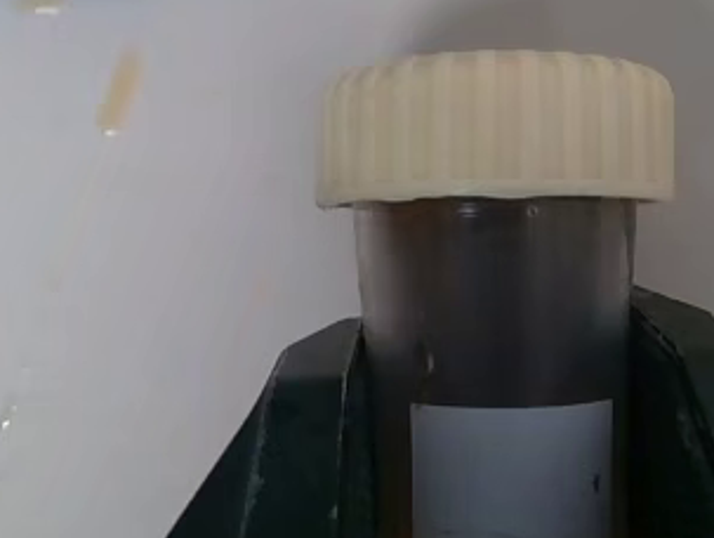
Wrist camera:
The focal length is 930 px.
[request] For this image, determine the depth of the surface at column 387, row 140. (Unit: inches)
[reply] ~3.1 inches.
[request] Guess how far the cream cap near column 496, row 140 is from the lens. (Unit: inches)
[reply] ~3.0 inches.
[request] Could you estimate how far the surface at column 95, row 71 is from the camera, in inches?
[reply] ~4.4 inches.
[request] How far away does the surface at column 430, row 378 sit from the point where this was shot, in inches?
[reply] ~3.2 inches.
[request] how far apart the cream cap near column 496, row 140 and the surface at column 387, row 140
(Unit: inches)
[reply] ~0.4 inches.
[request] What's the distance between the surface at column 453, row 515 and the surface at column 538, row 506, in inches?
[reply] ~0.3 inches.
